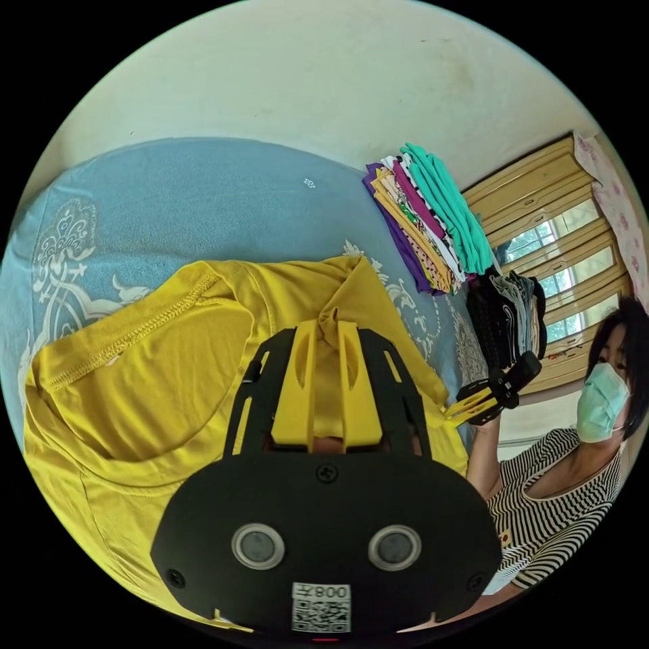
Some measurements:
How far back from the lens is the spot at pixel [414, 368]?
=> I'd say 34.6 cm.
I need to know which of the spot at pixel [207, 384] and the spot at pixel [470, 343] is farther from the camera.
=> The more distant is the spot at pixel [470, 343].
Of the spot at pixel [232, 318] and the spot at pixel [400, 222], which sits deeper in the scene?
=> It would be the spot at pixel [400, 222].
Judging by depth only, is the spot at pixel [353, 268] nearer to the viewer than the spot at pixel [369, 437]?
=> nope
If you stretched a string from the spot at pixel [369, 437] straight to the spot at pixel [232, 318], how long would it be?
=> I get 17.6 cm.
